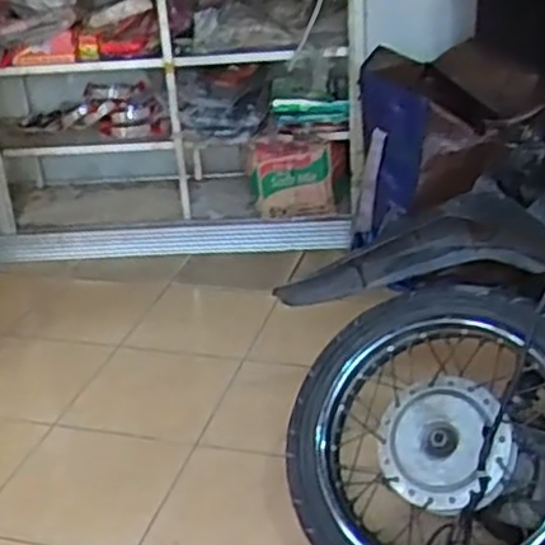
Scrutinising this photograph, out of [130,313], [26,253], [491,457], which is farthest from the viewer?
[26,253]

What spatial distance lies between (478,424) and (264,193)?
109.1cm

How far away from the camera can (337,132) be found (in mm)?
2075

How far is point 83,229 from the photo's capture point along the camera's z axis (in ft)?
7.317

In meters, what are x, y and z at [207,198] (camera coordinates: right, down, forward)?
(-0.183, -0.208, 2.345)

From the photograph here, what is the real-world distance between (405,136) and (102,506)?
971mm

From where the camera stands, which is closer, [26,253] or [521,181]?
[521,181]

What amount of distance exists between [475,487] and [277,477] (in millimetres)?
442

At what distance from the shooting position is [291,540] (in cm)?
133.4

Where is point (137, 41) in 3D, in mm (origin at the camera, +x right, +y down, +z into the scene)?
(-333, -571, 2057)

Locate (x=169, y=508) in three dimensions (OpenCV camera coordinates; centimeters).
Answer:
(-17.0, 39.0, 136.5)

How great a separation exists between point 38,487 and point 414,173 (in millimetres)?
1005

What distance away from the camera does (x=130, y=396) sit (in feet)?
5.395

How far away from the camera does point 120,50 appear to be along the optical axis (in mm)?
2049

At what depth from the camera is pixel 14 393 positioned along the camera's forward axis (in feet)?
5.512

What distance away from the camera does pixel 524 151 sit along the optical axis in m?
1.173

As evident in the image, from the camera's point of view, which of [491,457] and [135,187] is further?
[135,187]

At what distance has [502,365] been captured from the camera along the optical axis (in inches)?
47.57

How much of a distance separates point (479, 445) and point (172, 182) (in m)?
1.451

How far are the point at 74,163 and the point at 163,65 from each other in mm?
552

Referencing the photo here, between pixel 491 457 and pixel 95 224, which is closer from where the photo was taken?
pixel 491 457

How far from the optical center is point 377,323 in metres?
1.253

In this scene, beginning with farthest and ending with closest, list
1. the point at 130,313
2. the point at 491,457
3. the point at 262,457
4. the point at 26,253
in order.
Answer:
the point at 26,253
the point at 130,313
the point at 262,457
the point at 491,457
